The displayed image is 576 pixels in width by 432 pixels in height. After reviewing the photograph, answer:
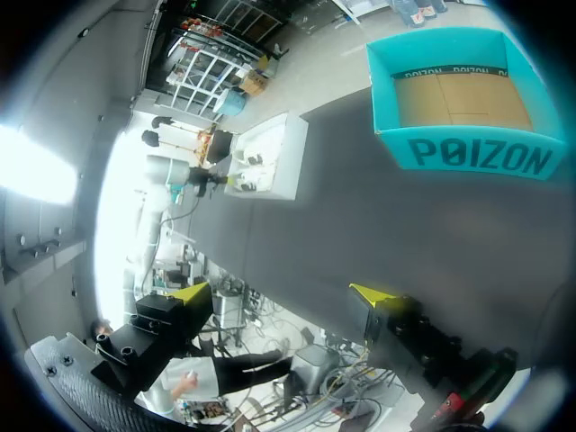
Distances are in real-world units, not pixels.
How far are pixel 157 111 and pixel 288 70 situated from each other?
3.490m

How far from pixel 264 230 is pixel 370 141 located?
1.603 feet

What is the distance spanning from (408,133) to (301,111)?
6.478 ft

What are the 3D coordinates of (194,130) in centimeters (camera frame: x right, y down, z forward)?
(-226.9, -226.5, 421.0)

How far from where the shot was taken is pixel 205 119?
420.5 centimetres

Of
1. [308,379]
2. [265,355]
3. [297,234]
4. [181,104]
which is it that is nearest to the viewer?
[297,234]

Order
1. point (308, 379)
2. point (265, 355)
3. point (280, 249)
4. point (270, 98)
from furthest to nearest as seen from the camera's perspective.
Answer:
1. point (270, 98)
2. point (265, 355)
3. point (308, 379)
4. point (280, 249)

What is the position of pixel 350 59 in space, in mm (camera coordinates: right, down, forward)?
(744, -1707, 1434)

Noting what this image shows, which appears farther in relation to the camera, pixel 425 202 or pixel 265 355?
pixel 265 355

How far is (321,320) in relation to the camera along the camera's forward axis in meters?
0.456

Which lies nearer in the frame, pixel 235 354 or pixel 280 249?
pixel 280 249

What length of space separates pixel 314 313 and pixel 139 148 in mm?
4951

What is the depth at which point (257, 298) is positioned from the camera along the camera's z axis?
193.3cm

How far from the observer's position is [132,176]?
3.338 metres

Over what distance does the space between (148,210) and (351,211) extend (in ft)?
2.296

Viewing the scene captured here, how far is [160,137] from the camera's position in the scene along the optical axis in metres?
3.703

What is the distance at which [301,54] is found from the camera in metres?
2.151

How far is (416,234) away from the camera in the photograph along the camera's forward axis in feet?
1.042

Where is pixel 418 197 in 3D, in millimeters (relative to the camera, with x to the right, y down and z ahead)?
(285, -41, 323)

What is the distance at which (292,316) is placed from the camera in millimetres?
1525

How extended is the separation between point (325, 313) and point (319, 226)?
0.795 feet

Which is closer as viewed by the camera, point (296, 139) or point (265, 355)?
point (296, 139)

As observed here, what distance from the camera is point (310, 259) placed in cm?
52.7
